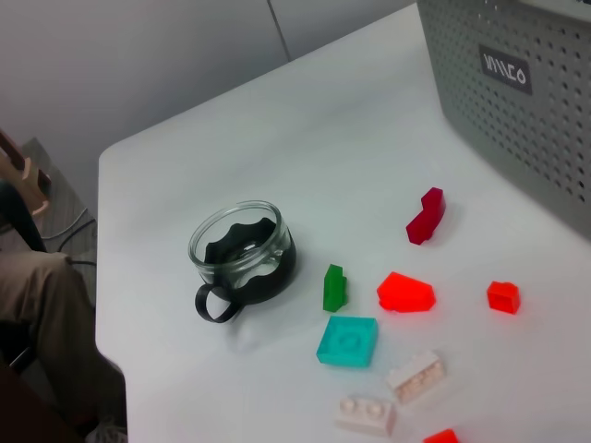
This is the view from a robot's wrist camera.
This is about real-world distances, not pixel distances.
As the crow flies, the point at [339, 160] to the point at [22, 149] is 2941 millimeters.
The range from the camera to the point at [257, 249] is 405 millimeters.
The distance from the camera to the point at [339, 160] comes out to 549 millimeters.
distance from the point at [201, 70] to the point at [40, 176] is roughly 2198 millimeters
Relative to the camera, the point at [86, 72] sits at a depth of 818 millimeters.
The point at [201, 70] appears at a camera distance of 848 millimeters.
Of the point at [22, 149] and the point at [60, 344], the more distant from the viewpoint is the point at [22, 149].
